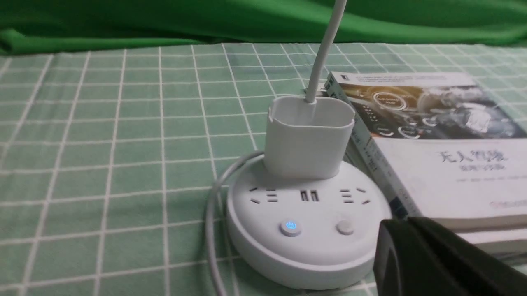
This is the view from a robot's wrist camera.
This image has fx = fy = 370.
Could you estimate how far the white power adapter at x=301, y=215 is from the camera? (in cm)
about 29.4 centimetres
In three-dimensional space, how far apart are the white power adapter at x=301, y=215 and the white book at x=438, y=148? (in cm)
about 17.0 centimetres
